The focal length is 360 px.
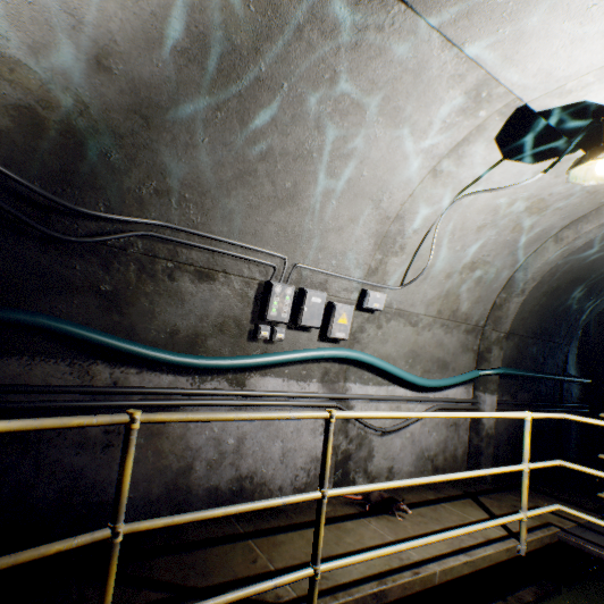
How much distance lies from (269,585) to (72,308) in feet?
7.45

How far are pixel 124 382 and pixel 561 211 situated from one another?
527 centimetres

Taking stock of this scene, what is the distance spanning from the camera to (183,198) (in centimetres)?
295

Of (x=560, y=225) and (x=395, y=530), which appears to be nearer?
(x=395, y=530)

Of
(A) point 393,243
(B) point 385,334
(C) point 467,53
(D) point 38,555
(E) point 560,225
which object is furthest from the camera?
(E) point 560,225

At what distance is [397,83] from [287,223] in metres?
1.43

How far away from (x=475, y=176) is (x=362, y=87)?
1703mm

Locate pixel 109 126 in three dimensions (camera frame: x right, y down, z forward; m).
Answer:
(-1.32, -1.19, 2.45)

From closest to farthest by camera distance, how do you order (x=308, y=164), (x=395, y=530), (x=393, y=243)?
(x=308, y=164) → (x=395, y=530) → (x=393, y=243)

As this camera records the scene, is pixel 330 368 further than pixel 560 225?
No

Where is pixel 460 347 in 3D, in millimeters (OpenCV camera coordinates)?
(2302, 679, 5371)

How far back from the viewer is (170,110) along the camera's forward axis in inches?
102

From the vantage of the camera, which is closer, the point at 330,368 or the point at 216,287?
the point at 216,287

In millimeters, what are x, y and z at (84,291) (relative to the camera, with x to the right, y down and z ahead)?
(-1643, -78, 2687)

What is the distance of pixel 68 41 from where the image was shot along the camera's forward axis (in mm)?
2089

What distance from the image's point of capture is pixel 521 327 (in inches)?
241

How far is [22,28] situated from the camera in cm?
196

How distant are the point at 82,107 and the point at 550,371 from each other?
311 inches

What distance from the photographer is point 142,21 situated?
2.17 metres

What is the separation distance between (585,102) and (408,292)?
93.8 inches

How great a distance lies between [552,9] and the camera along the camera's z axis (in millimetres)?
2204

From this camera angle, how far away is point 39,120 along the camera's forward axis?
2.23 meters

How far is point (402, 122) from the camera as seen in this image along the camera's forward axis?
317cm
